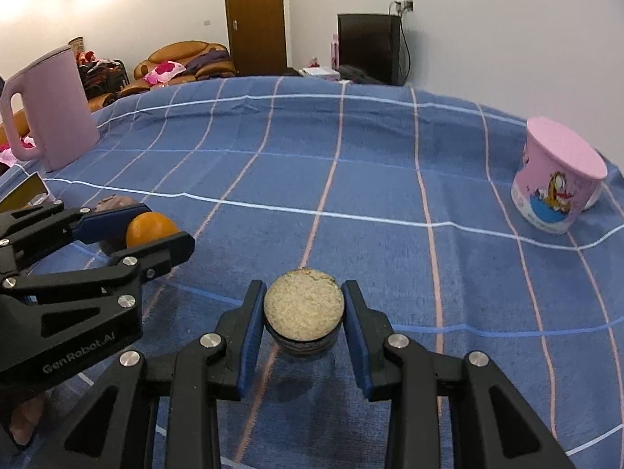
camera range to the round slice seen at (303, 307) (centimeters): 10.5
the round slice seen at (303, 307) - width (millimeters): 32
